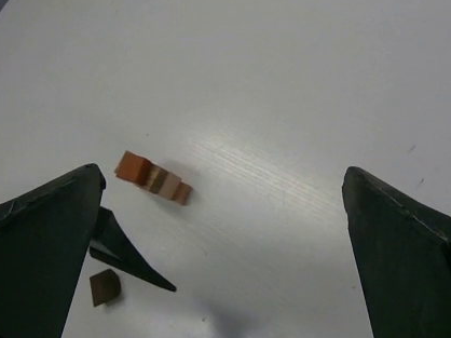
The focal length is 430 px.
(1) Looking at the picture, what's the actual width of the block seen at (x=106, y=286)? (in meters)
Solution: It's about 0.033m across.
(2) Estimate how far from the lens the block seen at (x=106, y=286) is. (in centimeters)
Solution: Maybe 48.9cm.
